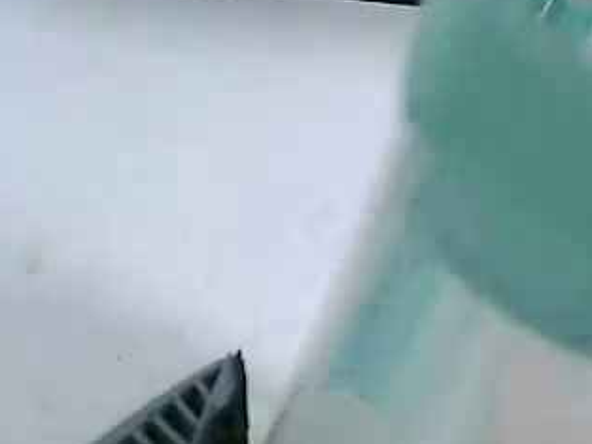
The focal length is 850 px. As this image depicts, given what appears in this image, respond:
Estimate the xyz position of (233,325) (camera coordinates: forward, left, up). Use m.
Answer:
(0.297, 0.022, -0.036)

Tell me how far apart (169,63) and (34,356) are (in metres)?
0.18

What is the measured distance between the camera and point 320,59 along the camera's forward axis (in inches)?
16.83

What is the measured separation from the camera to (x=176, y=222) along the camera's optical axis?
33.0cm

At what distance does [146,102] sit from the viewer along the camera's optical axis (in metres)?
0.38

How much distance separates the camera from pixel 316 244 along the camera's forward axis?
0.33 meters

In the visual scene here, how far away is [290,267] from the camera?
0.32 meters

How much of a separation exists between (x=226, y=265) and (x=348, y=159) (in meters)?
0.09

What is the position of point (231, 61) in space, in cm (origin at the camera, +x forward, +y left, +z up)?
(41.5, 3.1, 7.8)

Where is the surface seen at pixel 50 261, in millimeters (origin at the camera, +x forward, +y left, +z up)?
(308, 88, -14)

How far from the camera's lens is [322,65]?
42.4 centimetres

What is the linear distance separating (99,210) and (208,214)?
4.2cm

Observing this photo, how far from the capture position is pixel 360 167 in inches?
14.58

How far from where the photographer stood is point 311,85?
410 mm

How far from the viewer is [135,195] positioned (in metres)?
0.34

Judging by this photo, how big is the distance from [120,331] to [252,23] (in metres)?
0.21
